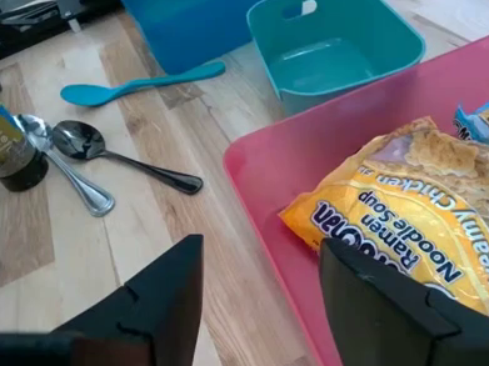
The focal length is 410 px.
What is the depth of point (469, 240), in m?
0.191
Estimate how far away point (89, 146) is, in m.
0.374
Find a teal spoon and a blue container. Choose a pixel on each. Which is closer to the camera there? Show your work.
Teal spoon: at (90, 95), depth ≈ 43.8 cm
Blue container: at (334, 46), depth ≈ 39.2 cm
Compare the depths: 39.2 < 43.8
Closer to the camera: blue container
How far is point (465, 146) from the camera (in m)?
0.221
